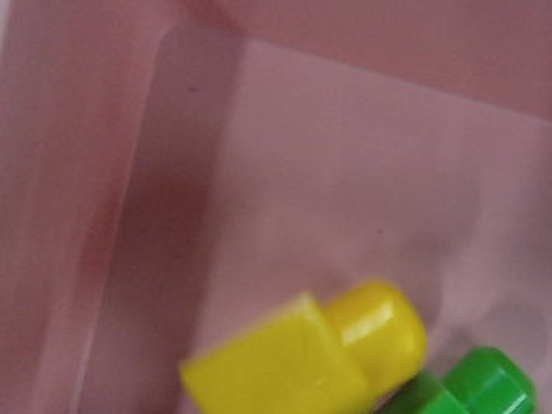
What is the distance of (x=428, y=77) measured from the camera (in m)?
0.22

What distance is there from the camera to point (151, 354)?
0.755 ft

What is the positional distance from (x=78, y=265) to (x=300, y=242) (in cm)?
6.8

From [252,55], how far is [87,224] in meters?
0.07

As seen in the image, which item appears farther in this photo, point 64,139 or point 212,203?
point 212,203

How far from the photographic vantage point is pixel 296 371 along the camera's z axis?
7.31 inches

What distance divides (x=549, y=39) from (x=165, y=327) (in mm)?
141

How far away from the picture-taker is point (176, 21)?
223 mm

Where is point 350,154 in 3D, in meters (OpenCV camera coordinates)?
(0.024, -0.017, 0.229)

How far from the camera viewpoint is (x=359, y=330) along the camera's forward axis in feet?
0.64

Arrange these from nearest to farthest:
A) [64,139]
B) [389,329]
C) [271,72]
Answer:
[64,139]
[389,329]
[271,72]

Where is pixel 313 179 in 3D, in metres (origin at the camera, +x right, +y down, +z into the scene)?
(0.012, -0.009, 0.229)

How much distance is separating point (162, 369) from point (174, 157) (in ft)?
0.22

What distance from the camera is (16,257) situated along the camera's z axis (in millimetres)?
159

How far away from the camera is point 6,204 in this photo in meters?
0.15

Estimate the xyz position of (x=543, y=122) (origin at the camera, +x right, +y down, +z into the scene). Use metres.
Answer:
(0.087, -0.028, 0.229)

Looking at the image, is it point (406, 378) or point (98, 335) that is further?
point (98, 335)

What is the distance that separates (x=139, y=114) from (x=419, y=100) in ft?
0.28

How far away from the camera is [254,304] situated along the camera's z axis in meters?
0.23

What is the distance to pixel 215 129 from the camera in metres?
0.23

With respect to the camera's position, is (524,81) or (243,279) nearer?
(524,81)

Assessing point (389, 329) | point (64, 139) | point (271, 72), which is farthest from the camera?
point (271, 72)

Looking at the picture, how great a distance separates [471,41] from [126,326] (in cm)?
13.4
